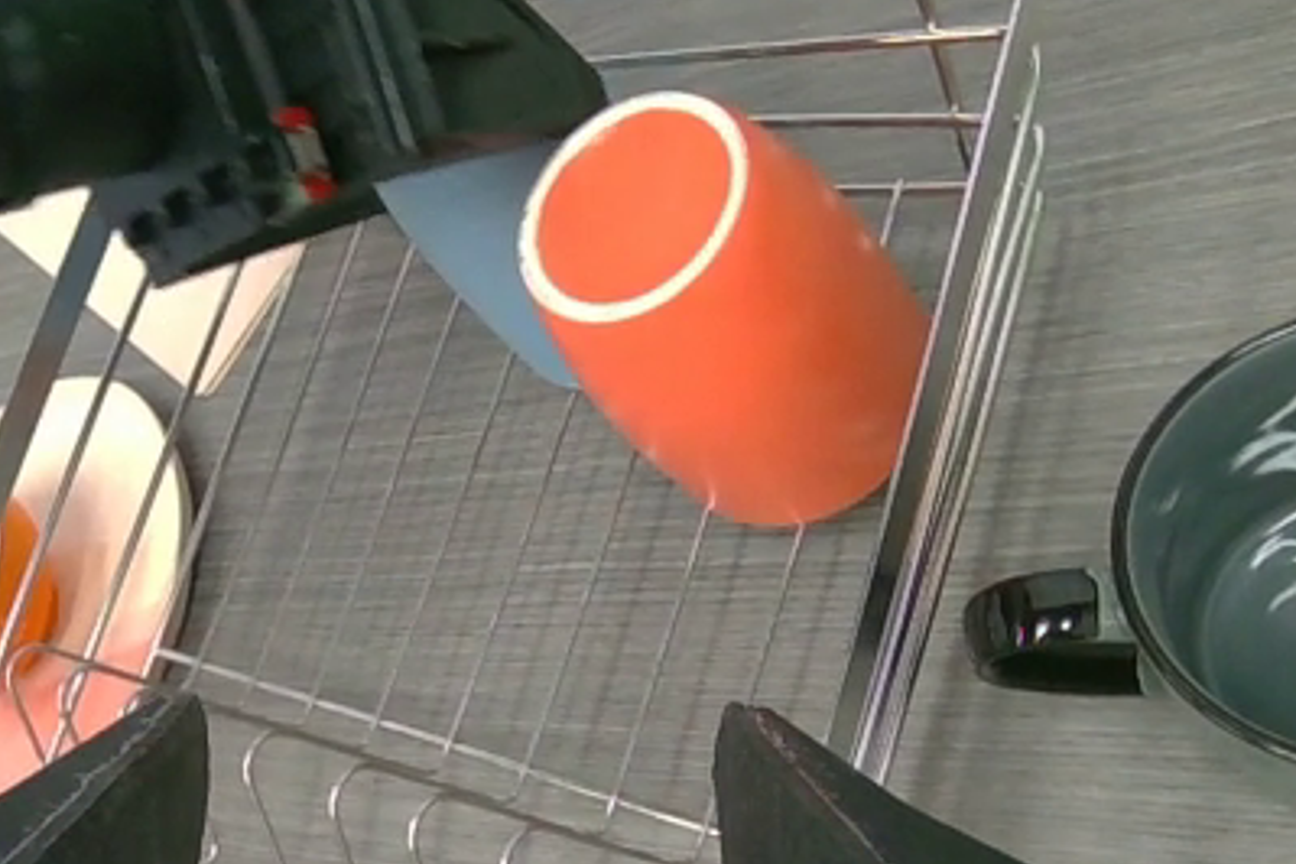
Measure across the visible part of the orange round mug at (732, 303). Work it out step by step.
True size: about 7.4 cm
Endpoints: (607, 418), (842, 203)
Apparent size = sqrt((842 - 607)^2 + (418 - 203)^2) = 319 px
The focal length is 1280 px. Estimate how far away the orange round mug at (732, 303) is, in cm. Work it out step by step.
Depth = focal length * true size / apparent size = 1280 * 7.4 / 319 = 29.7 cm
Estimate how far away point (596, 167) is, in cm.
29.1
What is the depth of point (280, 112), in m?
0.269
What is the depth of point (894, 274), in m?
0.326
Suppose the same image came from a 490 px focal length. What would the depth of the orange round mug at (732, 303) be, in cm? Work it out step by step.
Depth = focal length * true size / apparent size = 490 * 7.4 / 319 = 11.4 cm
